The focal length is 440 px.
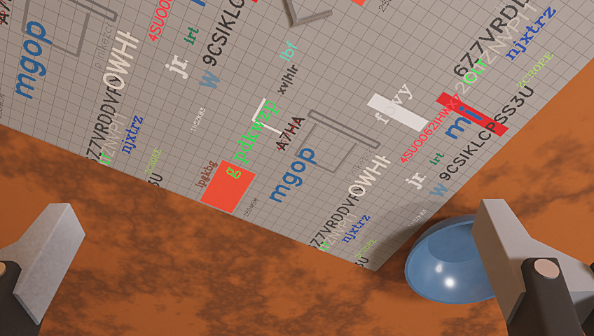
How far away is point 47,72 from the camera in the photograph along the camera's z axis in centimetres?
32.9

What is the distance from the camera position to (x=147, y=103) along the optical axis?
34.3cm

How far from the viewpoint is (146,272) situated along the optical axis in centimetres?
46.8

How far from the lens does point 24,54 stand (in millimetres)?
321

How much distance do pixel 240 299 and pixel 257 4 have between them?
0.324 m

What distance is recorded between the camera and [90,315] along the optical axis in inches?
20.33

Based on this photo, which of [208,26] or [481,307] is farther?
[481,307]

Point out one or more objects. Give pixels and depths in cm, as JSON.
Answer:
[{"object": "bowl", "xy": [448, 264], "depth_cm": 44.2}]

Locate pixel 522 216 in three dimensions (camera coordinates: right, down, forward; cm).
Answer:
(20.8, 4.5, 40.8)

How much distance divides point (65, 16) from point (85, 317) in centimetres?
36.4

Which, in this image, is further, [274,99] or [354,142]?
[354,142]

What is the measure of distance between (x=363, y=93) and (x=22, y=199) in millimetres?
323

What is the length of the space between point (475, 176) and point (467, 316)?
0.207m

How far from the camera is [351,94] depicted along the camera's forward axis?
0.335 m

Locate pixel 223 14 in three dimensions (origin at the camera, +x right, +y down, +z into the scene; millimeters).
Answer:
(-50, -104, 300)

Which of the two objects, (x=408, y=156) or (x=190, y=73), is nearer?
(x=190, y=73)

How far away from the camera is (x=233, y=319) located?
516mm

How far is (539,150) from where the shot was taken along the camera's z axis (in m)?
0.364
